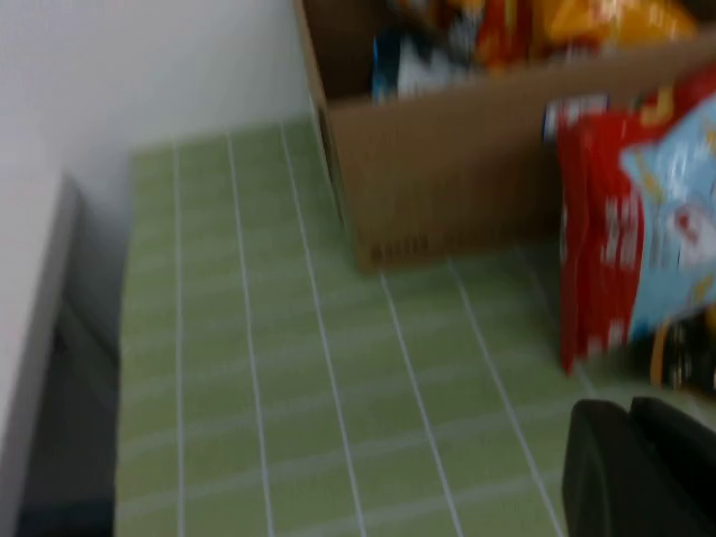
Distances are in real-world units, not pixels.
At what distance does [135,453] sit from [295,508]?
0.356ft

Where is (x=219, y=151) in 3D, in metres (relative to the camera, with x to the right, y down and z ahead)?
(-0.125, -0.106, 0.616)

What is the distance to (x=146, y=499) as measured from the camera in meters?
0.39

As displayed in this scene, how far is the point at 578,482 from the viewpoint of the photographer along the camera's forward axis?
0.11m

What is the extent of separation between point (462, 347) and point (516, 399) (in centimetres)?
4.9

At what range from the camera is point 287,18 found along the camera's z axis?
56.1 centimetres

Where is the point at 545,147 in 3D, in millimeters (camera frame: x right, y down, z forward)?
(113, -73, 412)

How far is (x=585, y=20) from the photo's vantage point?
42.0cm

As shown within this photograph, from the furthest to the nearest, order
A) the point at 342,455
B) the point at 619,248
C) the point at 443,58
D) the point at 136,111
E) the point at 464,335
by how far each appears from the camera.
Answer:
1. the point at 136,111
2. the point at 443,58
3. the point at 464,335
4. the point at 342,455
5. the point at 619,248

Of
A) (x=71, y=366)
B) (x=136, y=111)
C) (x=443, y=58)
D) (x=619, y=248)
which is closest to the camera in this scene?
(x=619, y=248)

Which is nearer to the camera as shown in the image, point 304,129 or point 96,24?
point 96,24

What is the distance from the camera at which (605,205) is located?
1.102 ft

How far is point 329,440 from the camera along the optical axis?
15.77 inches

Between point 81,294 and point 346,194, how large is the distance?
44.7cm

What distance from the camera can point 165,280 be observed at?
1.678ft

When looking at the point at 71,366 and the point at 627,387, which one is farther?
the point at 71,366

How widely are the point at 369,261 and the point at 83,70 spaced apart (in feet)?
0.96

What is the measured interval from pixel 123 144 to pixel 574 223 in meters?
0.43

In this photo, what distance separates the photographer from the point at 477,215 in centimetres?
45.1

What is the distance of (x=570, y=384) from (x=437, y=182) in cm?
14.6

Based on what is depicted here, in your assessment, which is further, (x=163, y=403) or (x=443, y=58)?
(x=443, y=58)

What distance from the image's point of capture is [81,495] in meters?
0.94

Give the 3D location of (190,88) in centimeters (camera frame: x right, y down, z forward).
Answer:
(-14.5, -15.6, 59.0)
